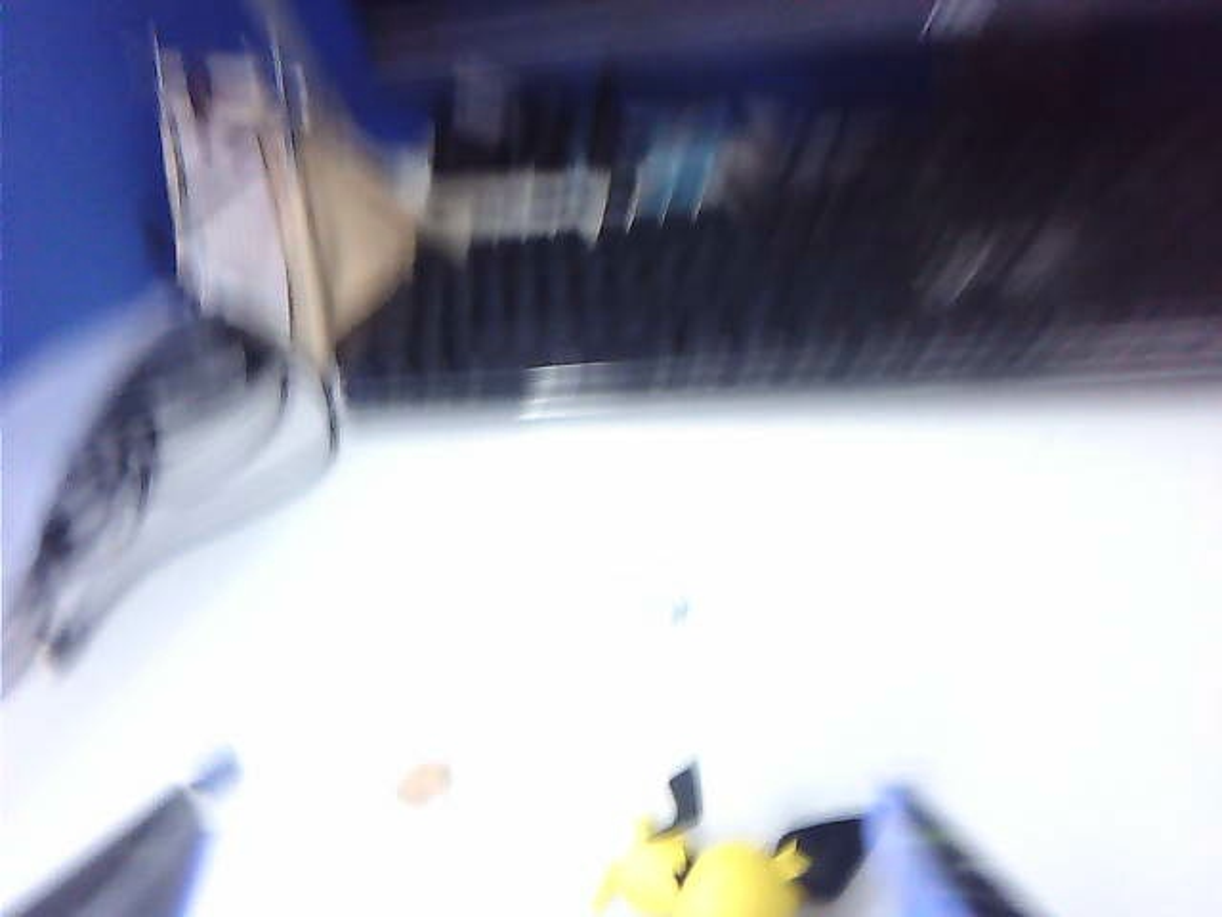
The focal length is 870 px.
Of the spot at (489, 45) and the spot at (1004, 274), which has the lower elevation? The spot at (1004, 274) is lower.
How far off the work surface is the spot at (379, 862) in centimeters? Its height is 0.0 centimetres.
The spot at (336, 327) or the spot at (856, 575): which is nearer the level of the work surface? It's the spot at (856, 575).
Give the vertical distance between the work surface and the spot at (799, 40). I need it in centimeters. It's 8.9 centimetres up.
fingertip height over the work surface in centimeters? I'd estimate 15.9 centimetres.
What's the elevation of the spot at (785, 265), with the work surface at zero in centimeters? Its height is 3.3 centimetres.
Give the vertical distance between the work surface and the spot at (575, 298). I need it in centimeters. It's 3.3 centimetres up.
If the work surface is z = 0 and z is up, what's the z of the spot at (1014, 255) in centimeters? It's 2.8 centimetres up.
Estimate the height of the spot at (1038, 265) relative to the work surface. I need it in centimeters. Its height is 2.6 centimetres.
